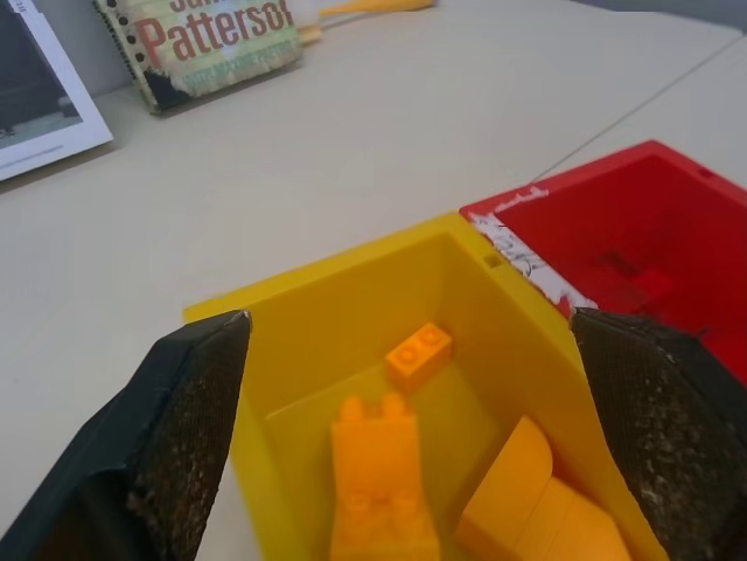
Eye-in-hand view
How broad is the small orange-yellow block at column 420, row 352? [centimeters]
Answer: 2.0 centimeters.
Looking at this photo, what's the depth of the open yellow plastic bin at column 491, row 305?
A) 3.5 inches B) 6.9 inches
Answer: B
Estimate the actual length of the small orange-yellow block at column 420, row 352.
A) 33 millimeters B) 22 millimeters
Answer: A
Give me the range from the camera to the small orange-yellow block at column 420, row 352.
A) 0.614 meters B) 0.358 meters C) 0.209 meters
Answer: C
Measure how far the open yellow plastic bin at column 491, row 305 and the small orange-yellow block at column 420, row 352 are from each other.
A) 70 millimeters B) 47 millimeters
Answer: B
